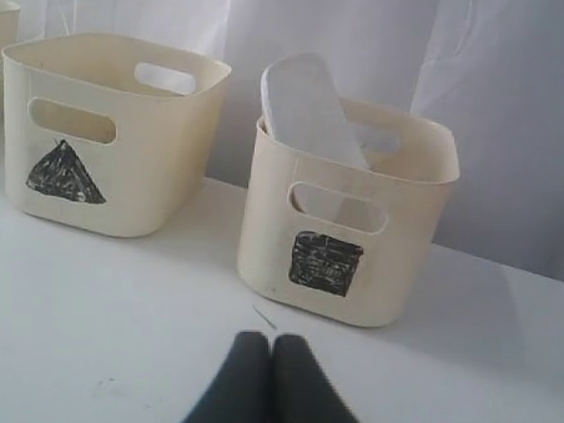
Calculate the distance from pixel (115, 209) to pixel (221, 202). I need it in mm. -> 173 mm
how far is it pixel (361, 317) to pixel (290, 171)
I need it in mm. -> 144 mm
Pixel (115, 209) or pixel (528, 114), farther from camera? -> Pixel (528, 114)
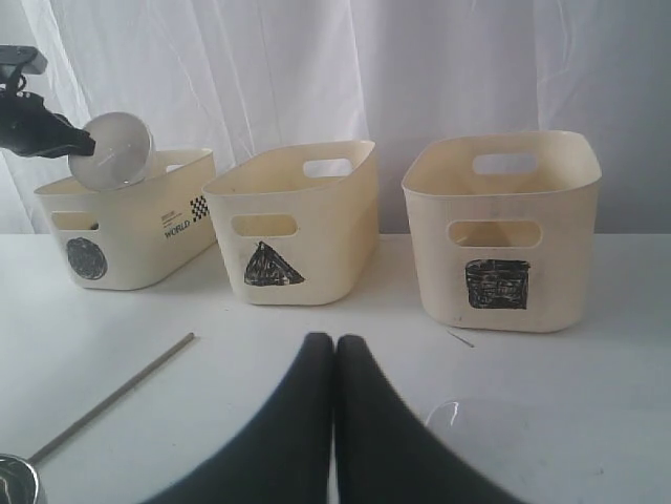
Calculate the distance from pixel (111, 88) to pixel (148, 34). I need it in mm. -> 138 mm
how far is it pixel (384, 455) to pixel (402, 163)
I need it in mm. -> 754 mm
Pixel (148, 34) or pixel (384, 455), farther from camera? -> Pixel (148, 34)
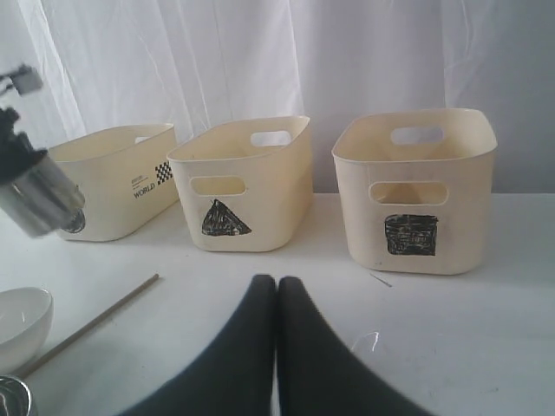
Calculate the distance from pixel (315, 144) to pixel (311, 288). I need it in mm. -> 368 mm
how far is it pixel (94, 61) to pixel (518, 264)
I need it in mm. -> 880 mm
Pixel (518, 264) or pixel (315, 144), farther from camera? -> Pixel (315, 144)
